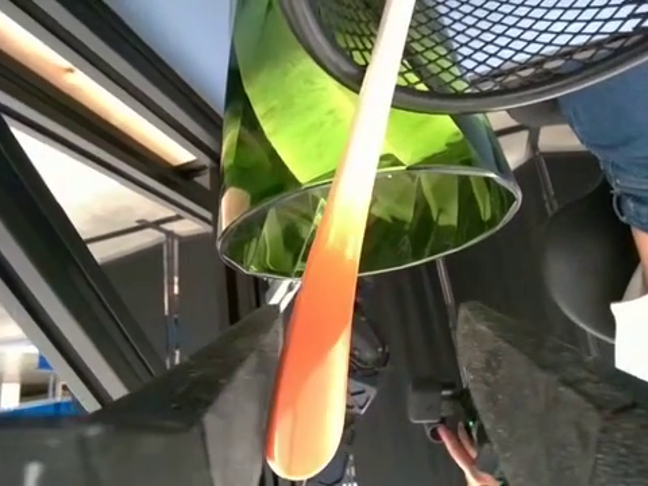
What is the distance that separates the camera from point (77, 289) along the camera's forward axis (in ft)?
0.421

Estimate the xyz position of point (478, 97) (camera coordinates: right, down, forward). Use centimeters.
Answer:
(3.5, -3.3, 9.8)

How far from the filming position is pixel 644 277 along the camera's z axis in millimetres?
510

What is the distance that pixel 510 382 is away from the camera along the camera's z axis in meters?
0.078

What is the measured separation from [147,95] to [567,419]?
0.680 ft

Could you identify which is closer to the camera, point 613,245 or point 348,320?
point 348,320

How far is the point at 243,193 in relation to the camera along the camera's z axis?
116 millimetres

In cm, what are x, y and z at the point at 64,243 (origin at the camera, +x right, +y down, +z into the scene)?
(-7.5, 0.0, 12.7)

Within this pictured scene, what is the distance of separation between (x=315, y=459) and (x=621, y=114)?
1.588 ft

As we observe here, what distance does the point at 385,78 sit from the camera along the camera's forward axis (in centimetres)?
8.7

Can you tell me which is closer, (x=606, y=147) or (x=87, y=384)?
(x=87, y=384)

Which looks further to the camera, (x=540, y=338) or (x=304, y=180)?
(x=304, y=180)

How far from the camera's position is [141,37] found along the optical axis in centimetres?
19.5

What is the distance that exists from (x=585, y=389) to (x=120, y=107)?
0.241 m

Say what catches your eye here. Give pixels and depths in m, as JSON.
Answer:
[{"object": "green cup", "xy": [428, 213], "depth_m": 0.171}, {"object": "spoon handle", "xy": [340, 230], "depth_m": 0.091}]

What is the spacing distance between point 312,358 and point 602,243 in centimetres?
58.0

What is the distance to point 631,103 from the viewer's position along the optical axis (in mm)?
413

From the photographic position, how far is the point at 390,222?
17.9 centimetres
